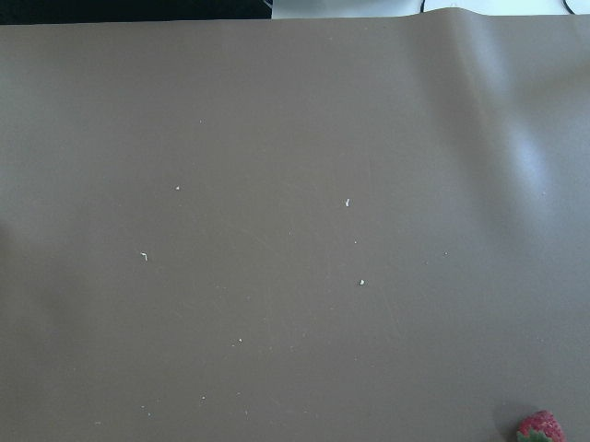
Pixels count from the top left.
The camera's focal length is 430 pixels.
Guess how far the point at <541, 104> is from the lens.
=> Approximately 438 mm
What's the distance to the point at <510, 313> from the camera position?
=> Approximately 364 mm
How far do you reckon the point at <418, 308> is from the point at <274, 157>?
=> Approximately 180 mm
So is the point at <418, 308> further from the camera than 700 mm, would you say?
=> No
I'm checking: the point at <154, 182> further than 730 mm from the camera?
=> No
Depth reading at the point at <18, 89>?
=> Approximately 374 mm
